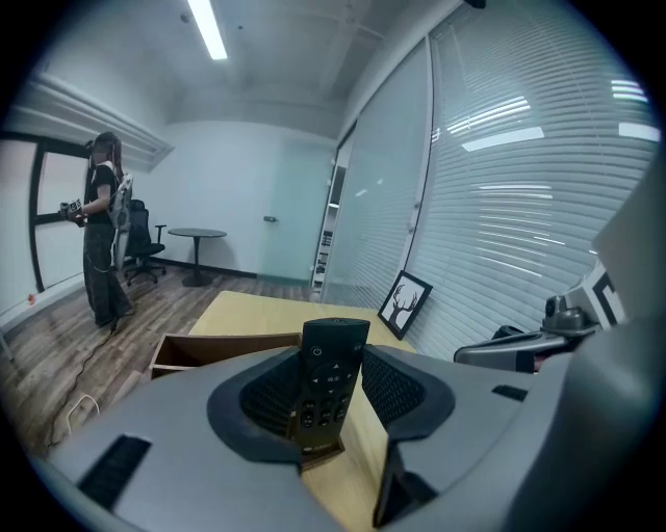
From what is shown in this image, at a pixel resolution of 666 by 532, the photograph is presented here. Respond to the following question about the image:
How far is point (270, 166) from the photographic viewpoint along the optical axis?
210.3 centimetres

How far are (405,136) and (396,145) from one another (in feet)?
0.24

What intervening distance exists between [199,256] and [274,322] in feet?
8.87

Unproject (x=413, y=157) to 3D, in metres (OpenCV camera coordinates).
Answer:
(0.350, -0.478, 0.560)

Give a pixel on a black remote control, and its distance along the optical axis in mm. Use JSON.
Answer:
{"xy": [334, 353], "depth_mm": 92}

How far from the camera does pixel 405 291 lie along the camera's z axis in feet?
1.71

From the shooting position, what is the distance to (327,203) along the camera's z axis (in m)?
2.44

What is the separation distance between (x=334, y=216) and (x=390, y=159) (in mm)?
1819

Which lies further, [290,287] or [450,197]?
[290,287]

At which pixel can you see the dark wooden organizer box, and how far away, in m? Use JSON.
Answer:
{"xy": [205, 349], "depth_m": 0.167}

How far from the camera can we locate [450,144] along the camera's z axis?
0.39m

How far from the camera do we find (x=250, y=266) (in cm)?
241.1

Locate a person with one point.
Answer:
(103, 240)

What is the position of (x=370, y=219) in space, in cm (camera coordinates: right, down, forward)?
(22.4, -27.8, 89.6)

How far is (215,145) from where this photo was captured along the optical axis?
5.847ft

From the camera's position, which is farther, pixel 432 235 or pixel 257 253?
pixel 257 253

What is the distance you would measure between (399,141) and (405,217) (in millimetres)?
458

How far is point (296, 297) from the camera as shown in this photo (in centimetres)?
226.2

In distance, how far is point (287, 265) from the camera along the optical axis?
256.8 cm

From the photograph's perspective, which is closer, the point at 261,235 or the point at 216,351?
the point at 216,351
